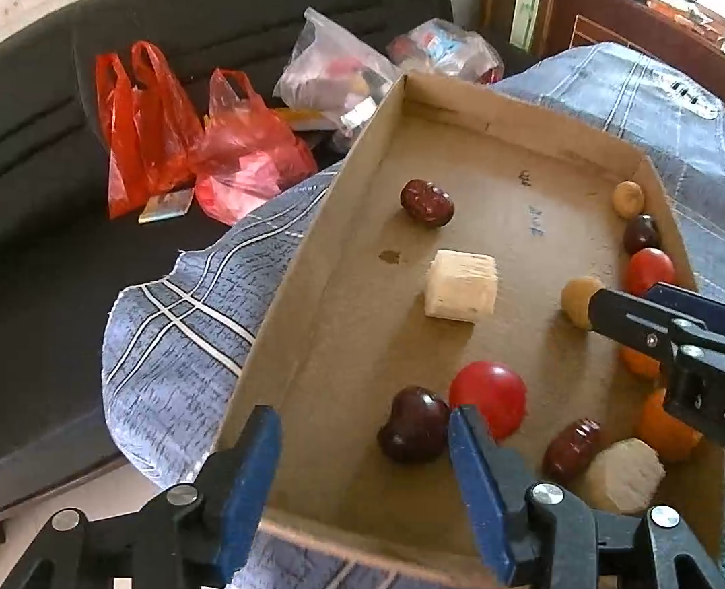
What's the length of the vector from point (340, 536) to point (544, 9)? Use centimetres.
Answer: ~138.0 centimetres
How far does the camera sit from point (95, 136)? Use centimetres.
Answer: ~74.0 centimetres
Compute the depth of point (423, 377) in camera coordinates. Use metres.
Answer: ~0.175 metres
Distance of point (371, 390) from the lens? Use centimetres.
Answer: ~17.0 centimetres
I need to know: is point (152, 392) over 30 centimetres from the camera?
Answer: no
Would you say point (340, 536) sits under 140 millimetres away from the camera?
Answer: yes
